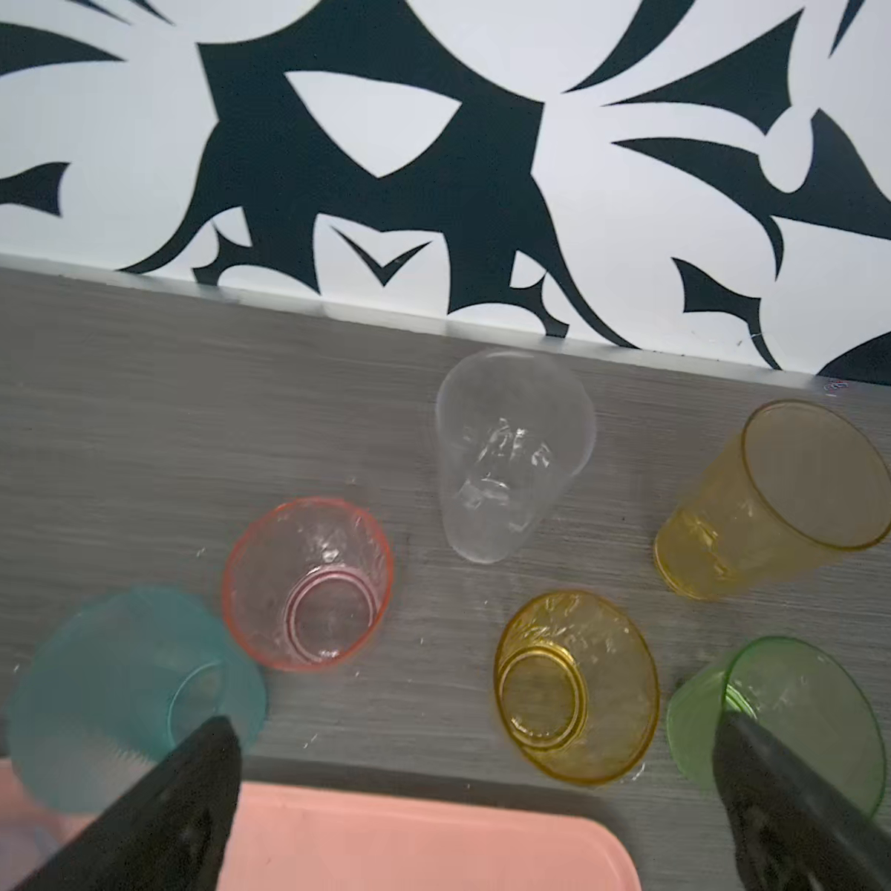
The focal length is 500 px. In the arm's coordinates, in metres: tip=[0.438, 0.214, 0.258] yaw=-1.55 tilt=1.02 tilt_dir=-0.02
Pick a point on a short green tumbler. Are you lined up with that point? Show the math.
Short green tumbler: at (779, 681)
Where the gripper would land if it went straight down: (449, 763)
Gap right in the picture: about 0.178 m
Gap up in the picture: about 0.032 m
Picture right, in the arm's axes = (cos(yaw), sin(yaw)) = (cos(-1.55), sin(-1.55)) = (0.021, -1.000)
Picture up, in the arm's axes = (-sin(yaw), cos(yaw)) = (1.000, 0.021)
Move = gap right * picture right + gap up * picture up = 0.178 * (0.021, -1.000) + 0.032 * (1.000, 0.021) = (0.036, -0.177) m
Goal = tip + move = (0.438, 0.214) + (0.036, -0.177) = (0.474, 0.037) m
Length of the move = sqrt(0.036^2 + (-0.177)^2) = 0.181 m
Lined up (within 0.02 m)? 0.181 >= 0.02, so no
